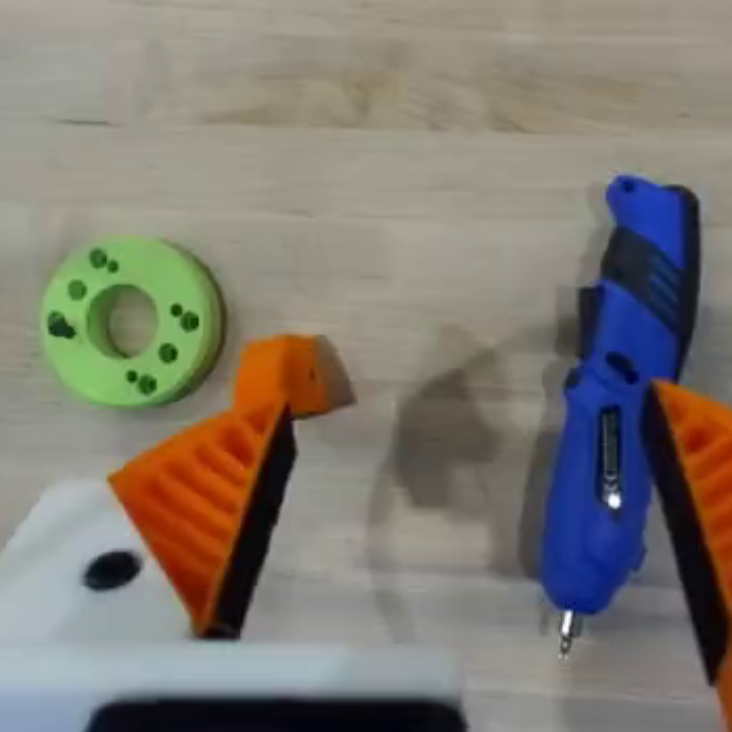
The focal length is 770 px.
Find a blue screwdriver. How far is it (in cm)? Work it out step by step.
Location: (638, 306)
Opposite edges: (561, 655), (663, 187)
Size in the image = sqrt((663 - 561)^2 + (655 - 187)^2) = 479 px
Actual size ≈ 22.2 cm
Depth = focal length * actual size / size in the image = 770 * 22.2 / 479 = 35.7 cm
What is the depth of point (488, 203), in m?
0.389
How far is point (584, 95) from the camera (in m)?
0.387
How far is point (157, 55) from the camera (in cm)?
40.4
